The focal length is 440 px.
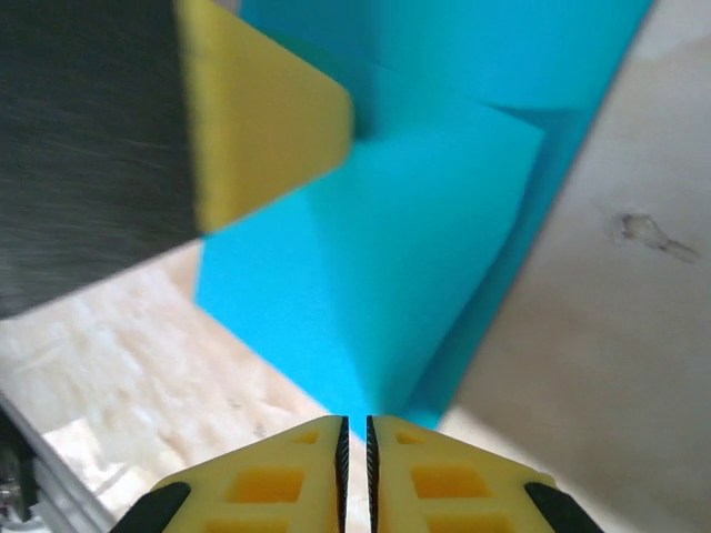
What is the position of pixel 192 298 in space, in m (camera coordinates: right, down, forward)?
(-0.059, 0.010, 0.157)

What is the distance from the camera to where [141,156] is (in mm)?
64

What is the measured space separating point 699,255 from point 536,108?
0.04m

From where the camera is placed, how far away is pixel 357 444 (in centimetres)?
12.4

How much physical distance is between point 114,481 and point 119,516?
0.85 inches

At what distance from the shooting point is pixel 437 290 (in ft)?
0.33

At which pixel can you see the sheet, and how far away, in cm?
(411, 257), 10.2 cm

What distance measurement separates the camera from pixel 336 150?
0.09 metres

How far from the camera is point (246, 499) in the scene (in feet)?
0.23

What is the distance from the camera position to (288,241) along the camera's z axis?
0.12 meters

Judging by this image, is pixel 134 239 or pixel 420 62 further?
pixel 420 62

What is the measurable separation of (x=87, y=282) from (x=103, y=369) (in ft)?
0.57

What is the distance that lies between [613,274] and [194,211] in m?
0.07

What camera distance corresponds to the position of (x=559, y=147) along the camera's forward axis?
8.0 cm

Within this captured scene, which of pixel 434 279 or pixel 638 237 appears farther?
pixel 434 279

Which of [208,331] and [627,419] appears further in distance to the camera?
[208,331]

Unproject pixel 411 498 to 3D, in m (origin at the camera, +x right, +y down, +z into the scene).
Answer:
(0.008, 0.031, 0.060)

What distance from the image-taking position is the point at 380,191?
0.337ft
